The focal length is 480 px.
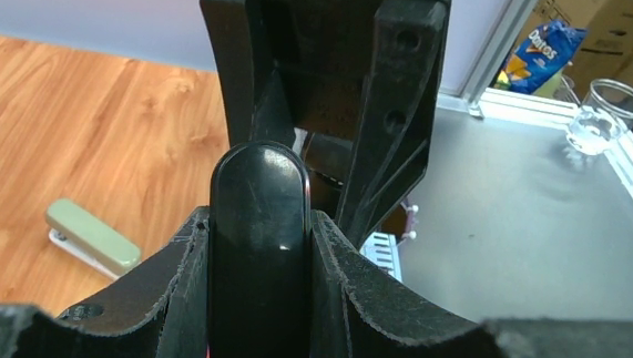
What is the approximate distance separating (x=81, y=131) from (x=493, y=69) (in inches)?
24.57

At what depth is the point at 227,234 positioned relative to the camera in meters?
0.122

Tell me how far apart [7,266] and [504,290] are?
1.747ft

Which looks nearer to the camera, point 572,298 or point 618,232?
point 572,298

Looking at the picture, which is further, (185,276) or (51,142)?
(51,142)

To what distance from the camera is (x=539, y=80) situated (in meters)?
1.567

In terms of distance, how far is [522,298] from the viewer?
56.9 cm

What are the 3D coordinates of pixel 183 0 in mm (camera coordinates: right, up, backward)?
(-205, 275, -711)

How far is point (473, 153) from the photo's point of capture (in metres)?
0.737

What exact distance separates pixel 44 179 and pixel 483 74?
0.661 meters

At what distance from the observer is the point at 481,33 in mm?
754

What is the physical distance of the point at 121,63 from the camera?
2.291 ft

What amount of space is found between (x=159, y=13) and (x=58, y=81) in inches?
7.50

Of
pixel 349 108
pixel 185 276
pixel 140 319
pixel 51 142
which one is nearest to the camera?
pixel 140 319

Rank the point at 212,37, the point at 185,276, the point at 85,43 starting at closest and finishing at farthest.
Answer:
the point at 185,276 → the point at 212,37 → the point at 85,43

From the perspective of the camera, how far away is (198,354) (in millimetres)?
99

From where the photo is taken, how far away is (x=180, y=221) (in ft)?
1.740

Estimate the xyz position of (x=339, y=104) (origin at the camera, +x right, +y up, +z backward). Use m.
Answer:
(0.010, 0.035, -0.227)

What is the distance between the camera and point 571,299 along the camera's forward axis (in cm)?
58.5

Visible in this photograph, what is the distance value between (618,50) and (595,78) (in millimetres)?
162

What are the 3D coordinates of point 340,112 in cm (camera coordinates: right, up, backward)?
(1.1, 3.2, -23.1)

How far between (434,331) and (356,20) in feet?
0.458
